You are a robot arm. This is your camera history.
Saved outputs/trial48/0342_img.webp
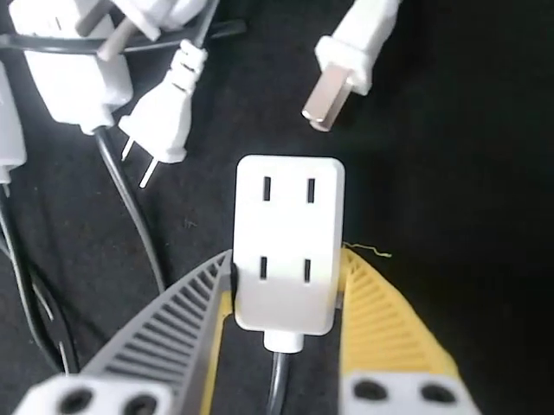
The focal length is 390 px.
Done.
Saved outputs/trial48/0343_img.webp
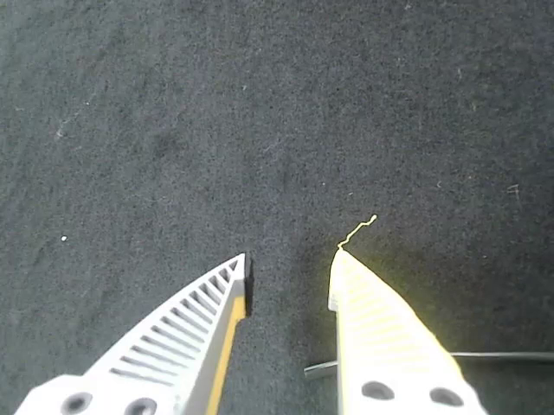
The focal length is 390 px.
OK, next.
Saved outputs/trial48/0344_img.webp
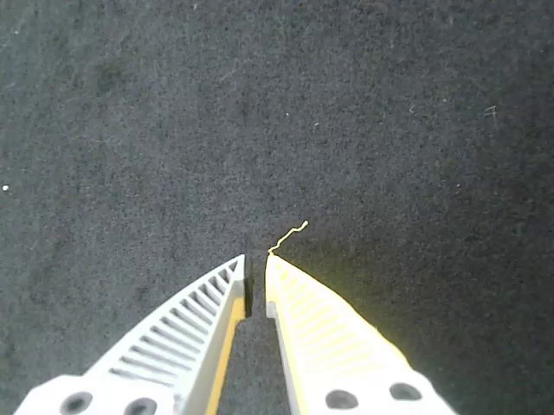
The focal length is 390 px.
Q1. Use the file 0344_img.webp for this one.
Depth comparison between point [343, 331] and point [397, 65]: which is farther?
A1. Point [397, 65].

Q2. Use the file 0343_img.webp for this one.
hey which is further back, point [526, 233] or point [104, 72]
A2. Point [104, 72].

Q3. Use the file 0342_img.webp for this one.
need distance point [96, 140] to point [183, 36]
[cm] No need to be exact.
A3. 5 cm.

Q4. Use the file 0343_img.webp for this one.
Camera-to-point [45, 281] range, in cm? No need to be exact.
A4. 17 cm.

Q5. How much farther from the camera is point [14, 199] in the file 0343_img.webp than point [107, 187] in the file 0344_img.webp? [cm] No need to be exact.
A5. 4 cm.

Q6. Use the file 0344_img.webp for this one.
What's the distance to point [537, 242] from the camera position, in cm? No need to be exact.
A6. 12 cm.

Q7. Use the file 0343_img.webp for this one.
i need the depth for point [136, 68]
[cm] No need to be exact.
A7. 18 cm.

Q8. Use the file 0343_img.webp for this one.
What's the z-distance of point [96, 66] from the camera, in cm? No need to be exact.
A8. 19 cm.

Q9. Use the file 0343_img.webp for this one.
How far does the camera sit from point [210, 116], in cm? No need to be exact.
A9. 17 cm.

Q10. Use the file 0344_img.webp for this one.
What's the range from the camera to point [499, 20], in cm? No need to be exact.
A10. 13 cm.

